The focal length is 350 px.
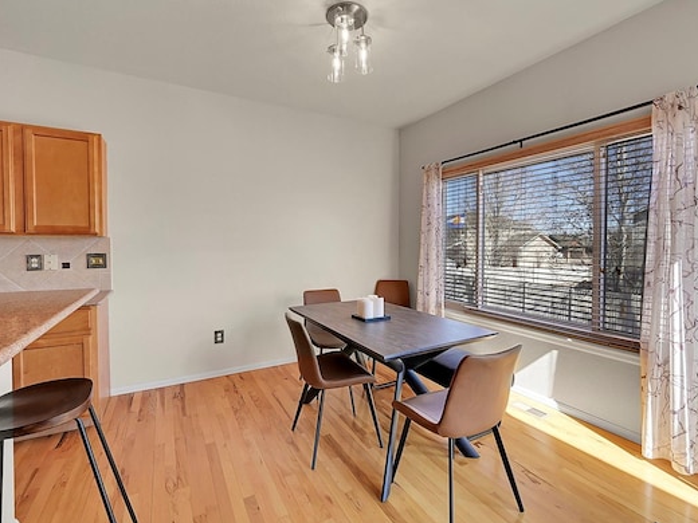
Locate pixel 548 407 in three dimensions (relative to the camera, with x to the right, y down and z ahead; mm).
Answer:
(1526, 1110, 2655)

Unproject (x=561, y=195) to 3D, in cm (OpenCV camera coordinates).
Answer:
(160, -50, 257)

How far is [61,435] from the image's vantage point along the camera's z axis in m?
2.43

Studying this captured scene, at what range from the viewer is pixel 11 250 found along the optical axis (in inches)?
103

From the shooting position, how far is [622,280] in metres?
2.24

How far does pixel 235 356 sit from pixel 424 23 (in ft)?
10.4

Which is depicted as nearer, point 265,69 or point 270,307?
point 265,69

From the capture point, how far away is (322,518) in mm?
1660

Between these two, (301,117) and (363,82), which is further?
(301,117)

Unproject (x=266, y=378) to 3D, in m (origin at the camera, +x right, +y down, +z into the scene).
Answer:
(-0.76, 1.09, 3.34)

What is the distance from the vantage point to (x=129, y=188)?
2.99 meters

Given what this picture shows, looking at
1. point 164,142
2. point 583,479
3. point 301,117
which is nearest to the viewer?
point 583,479

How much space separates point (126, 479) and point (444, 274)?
9.81 feet

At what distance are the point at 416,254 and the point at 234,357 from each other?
2.22 metres

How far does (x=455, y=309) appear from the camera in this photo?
3.57 metres

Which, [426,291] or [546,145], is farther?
[426,291]

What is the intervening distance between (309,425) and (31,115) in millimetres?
3076

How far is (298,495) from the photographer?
5.93ft

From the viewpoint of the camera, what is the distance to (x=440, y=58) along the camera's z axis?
259 cm

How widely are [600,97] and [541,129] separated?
43 cm

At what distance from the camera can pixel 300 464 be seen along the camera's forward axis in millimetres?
2047

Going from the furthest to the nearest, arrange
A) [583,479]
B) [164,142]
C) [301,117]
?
[301,117], [164,142], [583,479]

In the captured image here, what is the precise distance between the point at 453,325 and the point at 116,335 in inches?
107
